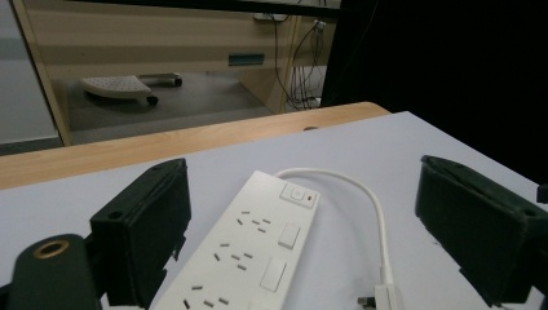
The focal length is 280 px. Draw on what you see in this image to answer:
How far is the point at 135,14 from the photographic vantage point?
115.7 centimetres

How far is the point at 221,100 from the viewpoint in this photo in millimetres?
1932

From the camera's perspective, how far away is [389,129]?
21.17 inches

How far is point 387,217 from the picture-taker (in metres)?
0.34

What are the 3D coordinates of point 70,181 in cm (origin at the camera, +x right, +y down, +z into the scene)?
(-23.2, 3.0, 31.7)

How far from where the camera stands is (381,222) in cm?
27.3

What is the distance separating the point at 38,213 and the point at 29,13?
112.6 cm

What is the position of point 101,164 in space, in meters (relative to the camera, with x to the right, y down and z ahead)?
(-0.231, 0.013, 0.373)

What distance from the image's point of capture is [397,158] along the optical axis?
45.9 cm

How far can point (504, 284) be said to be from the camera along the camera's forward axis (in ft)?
0.22

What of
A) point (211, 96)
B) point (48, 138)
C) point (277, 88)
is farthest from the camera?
point (211, 96)

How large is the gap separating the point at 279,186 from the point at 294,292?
11.5 centimetres

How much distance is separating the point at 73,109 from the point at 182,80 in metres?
0.76

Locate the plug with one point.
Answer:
(384,299)

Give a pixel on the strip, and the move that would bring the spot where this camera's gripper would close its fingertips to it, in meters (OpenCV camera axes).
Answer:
(252,252), offset (-0.029, 0.079, 0.134)

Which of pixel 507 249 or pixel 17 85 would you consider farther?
pixel 17 85

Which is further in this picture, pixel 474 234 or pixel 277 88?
pixel 277 88

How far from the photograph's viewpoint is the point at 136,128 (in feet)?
4.96

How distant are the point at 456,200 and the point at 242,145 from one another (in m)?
0.36
